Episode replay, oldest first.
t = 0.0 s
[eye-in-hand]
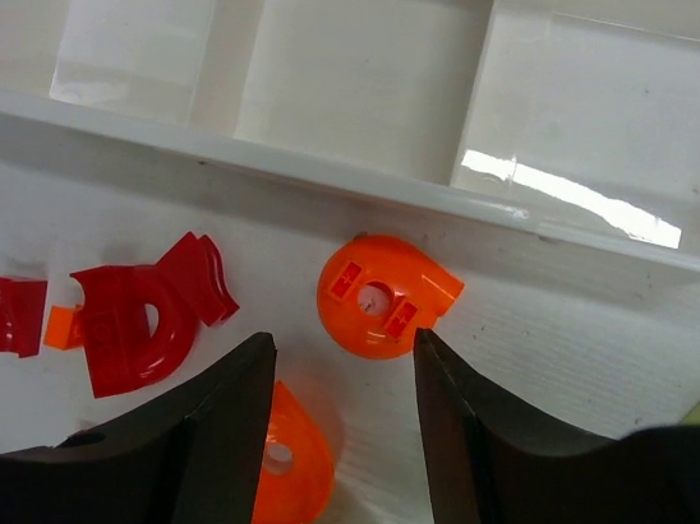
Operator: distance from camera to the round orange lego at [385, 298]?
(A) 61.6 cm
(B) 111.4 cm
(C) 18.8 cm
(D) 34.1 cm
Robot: C
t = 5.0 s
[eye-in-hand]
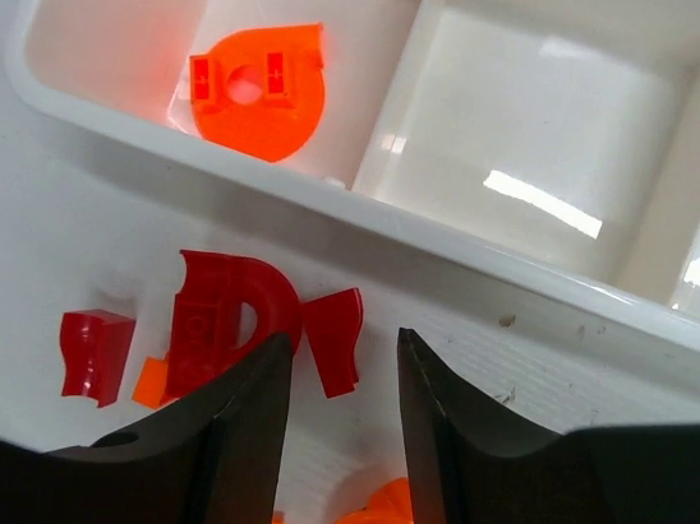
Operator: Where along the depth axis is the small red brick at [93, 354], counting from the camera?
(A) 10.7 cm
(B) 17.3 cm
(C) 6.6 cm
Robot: B
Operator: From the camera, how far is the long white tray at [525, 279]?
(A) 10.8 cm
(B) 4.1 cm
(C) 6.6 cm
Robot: A
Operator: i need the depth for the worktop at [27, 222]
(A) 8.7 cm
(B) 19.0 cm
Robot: B
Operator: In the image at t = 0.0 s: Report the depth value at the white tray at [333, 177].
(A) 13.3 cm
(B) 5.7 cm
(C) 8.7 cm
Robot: A
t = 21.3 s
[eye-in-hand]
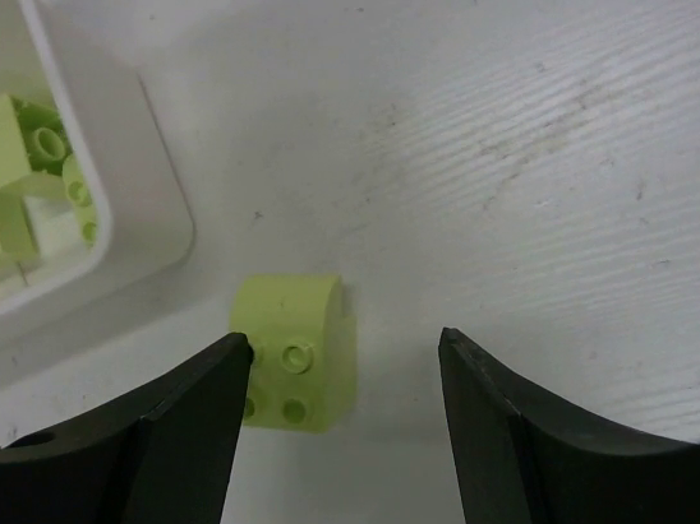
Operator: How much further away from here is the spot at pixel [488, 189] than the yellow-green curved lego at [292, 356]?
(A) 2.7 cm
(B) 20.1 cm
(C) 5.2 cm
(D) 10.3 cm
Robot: A
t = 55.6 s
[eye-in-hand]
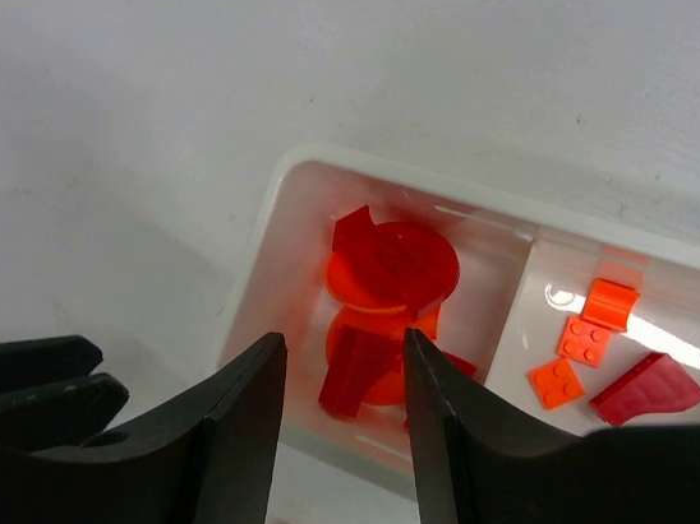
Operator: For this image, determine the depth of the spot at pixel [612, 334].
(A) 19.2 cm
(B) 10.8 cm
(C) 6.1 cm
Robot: A
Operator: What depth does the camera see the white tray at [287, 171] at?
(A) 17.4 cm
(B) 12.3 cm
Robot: A
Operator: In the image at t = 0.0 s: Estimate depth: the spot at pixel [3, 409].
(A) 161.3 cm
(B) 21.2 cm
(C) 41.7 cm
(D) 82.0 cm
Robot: B
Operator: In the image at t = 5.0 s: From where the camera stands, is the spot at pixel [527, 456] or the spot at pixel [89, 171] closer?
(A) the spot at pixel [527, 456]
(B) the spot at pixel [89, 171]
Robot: A
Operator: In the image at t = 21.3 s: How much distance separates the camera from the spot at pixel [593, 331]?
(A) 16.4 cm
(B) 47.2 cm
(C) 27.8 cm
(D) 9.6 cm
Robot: A
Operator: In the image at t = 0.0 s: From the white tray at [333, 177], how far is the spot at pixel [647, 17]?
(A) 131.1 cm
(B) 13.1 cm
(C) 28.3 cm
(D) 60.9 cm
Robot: B
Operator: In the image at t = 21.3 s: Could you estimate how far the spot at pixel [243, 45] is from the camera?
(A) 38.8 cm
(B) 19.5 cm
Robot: B
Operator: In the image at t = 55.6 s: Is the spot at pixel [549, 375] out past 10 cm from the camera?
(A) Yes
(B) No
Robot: A
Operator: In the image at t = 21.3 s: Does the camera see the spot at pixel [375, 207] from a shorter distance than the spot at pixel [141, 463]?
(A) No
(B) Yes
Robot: A
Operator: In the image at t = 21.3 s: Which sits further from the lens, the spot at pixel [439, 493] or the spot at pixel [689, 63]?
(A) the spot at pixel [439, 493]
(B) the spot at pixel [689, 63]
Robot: A
